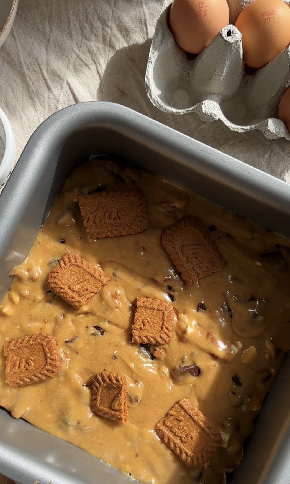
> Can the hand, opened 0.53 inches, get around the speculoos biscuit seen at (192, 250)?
No
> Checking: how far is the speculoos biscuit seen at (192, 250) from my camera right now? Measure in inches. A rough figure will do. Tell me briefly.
The speculoos biscuit seen at (192, 250) sits about 16 inches away.
